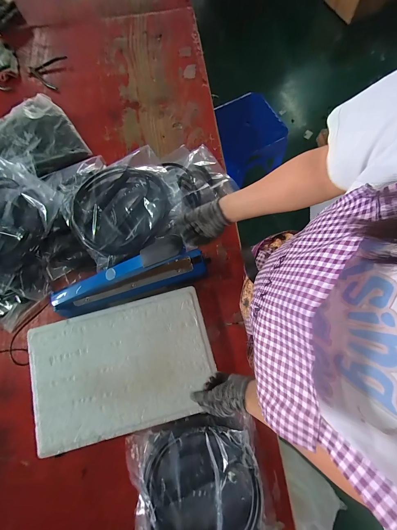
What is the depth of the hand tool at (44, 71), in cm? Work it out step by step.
Edge pixels: (28, 75), (66, 56)
True size across the line of sight ≈ 15.6 cm
Apparent size = √((66 − 28)² + (75 − 56)²) = 42 px
Focal length ≈ 230 px
Depth = focal length × true size ÷ apparent size = 230 × 15.6 ÷ 42 = 85.4 cm
